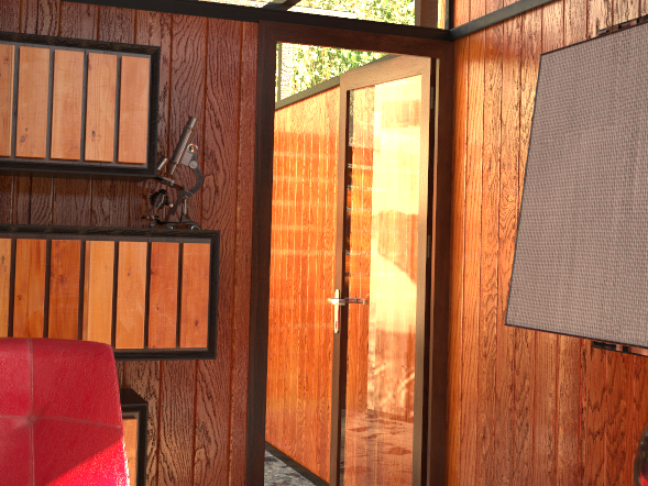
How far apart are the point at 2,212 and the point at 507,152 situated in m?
1.62

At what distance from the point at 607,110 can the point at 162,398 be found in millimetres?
2548

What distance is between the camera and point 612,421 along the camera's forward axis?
104 inches

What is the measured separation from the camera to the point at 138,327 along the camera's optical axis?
9.38 ft

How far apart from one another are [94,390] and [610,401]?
142 centimetres

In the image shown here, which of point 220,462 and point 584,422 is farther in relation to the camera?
point 220,462

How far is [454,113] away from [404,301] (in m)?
0.74

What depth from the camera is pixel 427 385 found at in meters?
3.61

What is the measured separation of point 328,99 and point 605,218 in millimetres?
4021

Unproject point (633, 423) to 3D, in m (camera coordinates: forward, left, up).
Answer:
(2.57, -0.81, -0.48)

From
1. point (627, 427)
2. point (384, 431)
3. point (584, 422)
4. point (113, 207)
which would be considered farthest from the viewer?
point (384, 431)

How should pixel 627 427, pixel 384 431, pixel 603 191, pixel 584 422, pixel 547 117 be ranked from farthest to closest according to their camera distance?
pixel 384 431
pixel 584 422
pixel 627 427
pixel 547 117
pixel 603 191

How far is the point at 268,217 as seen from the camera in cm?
332

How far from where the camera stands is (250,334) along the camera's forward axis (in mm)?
3298

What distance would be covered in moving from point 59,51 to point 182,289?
0.77 metres

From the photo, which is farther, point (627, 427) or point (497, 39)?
point (497, 39)

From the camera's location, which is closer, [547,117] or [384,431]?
[547,117]

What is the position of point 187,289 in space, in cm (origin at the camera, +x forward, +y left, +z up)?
(291, 40, -14)

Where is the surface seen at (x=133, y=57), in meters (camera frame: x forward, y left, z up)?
(2.85, 0.56, 0.54)

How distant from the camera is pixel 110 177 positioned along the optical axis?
2.97 m

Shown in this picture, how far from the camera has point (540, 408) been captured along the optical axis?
298 centimetres

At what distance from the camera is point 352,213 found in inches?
160

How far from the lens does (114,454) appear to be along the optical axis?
1921 mm
